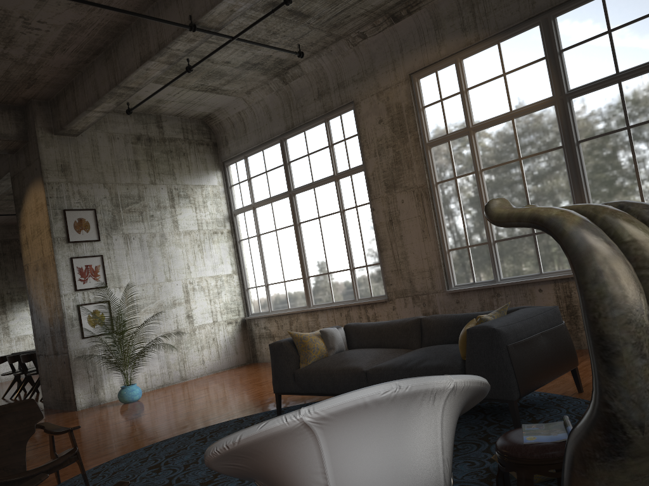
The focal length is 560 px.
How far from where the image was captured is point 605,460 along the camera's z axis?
47.2 inches

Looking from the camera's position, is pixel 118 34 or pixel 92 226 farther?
pixel 92 226

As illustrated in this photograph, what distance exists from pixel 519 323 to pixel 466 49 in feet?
16.2

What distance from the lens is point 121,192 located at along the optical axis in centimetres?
1036

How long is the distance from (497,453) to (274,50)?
7954 mm

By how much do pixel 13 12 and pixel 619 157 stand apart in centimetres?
756

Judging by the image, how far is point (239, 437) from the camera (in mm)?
1713

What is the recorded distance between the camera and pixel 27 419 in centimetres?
489

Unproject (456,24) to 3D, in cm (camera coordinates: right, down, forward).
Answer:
(189, -338, 802)

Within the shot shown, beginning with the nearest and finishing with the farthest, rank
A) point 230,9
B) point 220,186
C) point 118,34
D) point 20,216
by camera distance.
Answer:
point 230,9 → point 118,34 → point 20,216 → point 220,186

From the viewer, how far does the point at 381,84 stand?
9.00 meters

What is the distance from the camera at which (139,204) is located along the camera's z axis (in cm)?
1059

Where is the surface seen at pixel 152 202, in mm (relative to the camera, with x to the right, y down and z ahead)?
(-3304, -1121, 10786)

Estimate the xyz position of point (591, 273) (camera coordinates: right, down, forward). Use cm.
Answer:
(55, 2, 116)

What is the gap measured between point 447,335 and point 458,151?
3620 millimetres

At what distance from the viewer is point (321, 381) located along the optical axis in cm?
574

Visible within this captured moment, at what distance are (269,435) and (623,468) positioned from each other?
94 centimetres

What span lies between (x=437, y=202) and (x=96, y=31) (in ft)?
17.6

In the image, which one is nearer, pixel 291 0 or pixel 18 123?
pixel 291 0

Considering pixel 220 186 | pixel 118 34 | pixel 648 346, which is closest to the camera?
pixel 648 346

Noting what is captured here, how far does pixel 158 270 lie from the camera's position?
10.7 m

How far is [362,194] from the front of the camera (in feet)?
31.4
